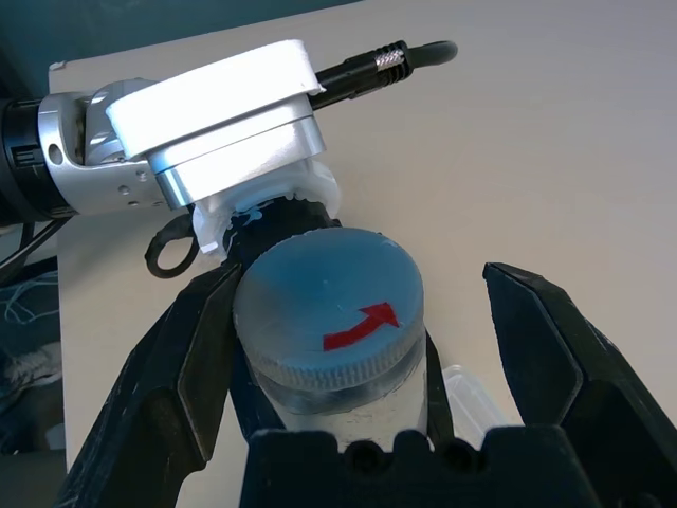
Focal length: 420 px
Does point <113, 455> fall at a range of less than 100mm from the camera?
Answer: yes
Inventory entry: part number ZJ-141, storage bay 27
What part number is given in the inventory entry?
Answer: ZJ-141
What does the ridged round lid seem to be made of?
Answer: It seems to be made of translucent plastic.
How far back from the lens is the round grey screw cap at <328, 307>?
Answer: 104mm, roughly.
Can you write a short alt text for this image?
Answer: A container marked with a red arrow sits between black gripper fingers, with part of a robot arm behind it.
How far is the spot at <332, 344> from where the picture was taken?
Answer: The depth is 98mm.
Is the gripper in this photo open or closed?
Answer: It is open.
